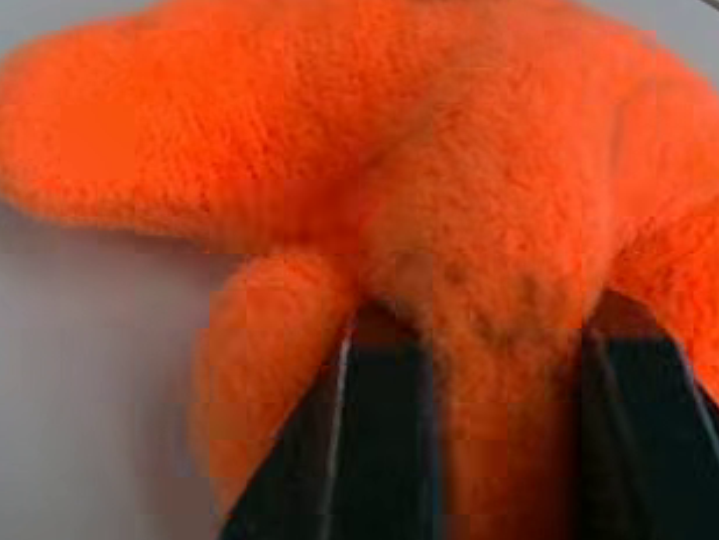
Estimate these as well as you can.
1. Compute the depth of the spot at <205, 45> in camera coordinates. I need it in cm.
11.1 cm
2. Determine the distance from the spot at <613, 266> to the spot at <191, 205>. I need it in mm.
49 mm
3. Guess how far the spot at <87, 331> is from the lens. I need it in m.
0.125 m
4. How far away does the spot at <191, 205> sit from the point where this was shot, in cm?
11.0 cm
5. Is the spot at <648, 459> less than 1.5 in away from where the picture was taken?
no
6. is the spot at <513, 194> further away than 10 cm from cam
no
